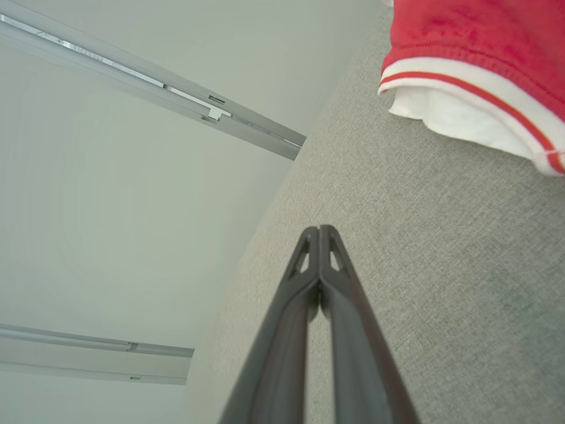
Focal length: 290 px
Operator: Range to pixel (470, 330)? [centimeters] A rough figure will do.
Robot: It's about 13 cm away.
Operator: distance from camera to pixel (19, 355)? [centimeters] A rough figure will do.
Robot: Roughly 87 cm from the viewpoint.
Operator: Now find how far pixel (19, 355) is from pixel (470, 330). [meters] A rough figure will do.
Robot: About 1.18 m.
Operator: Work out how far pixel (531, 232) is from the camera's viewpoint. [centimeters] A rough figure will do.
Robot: 11 cm.
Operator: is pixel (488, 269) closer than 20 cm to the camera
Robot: yes
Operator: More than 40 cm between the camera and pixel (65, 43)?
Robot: yes
